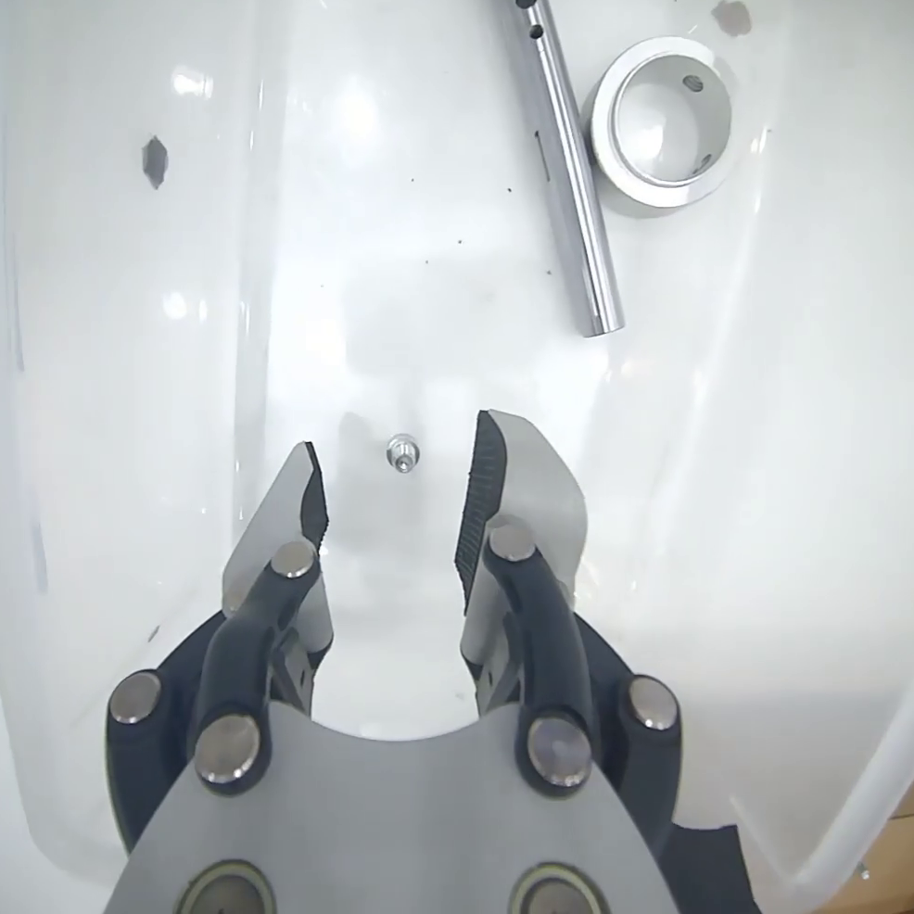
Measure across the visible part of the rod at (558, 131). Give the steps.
Actual span: about 1.5 cm
Opposite edges: (535, 137), (580, 126)
Span in pixels = sqrt((580 - 535)^2 + (137 - 126)^2) = 46 px
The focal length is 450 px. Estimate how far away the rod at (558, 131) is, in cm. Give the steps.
Distance from the camera = focal length * actual span / span in pixels = 450 * 1.5 / 46 = 14.7 cm
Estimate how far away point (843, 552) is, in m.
0.189
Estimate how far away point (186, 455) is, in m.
0.172
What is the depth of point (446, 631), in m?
0.192
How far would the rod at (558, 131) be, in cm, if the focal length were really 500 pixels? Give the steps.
Distance from the camera = focal length * actual span / span in pixels = 500 * 1.5 / 46 = 16.3 cm
